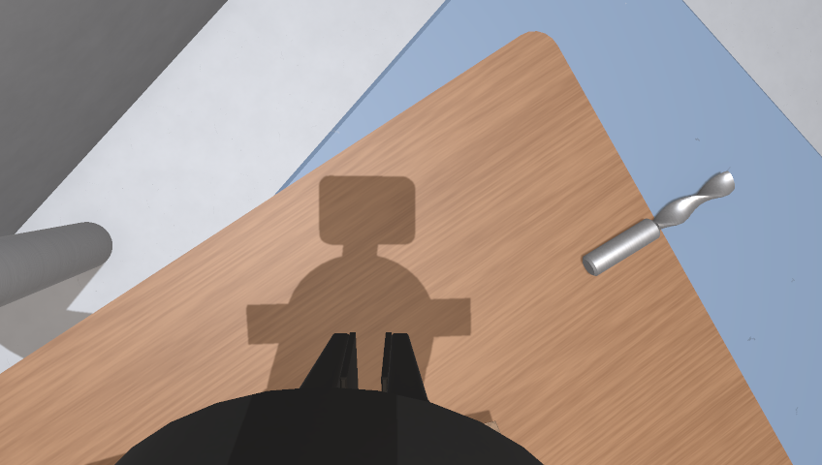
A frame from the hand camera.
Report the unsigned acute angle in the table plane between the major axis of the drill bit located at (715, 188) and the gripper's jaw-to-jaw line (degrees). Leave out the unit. 28
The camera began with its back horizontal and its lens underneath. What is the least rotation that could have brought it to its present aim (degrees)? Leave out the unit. 12
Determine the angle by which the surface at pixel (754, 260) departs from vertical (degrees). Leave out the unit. 90
